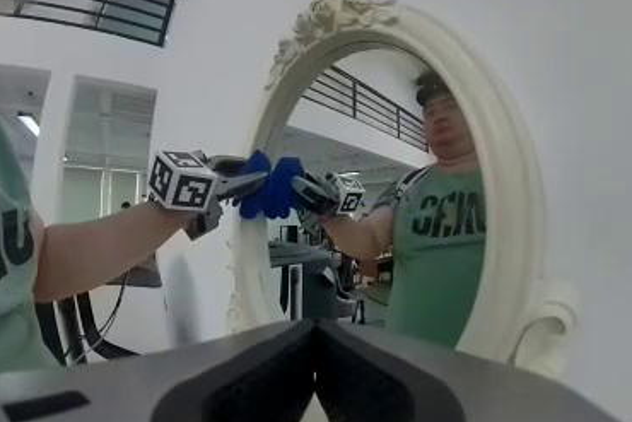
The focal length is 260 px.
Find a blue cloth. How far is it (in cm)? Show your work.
Pixel: (274, 199)
Opposite edges: (271, 163), (271, 217)
Span in pixels = 217 - 163 = 54 px
Actual span ≈ 11.1 cm
Distance = focal length * actual span / span in pixels = 260 * 11.1 / 54 = 53.4 cm
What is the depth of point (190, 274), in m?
0.93
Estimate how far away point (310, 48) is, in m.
0.41
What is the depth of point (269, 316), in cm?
49.8
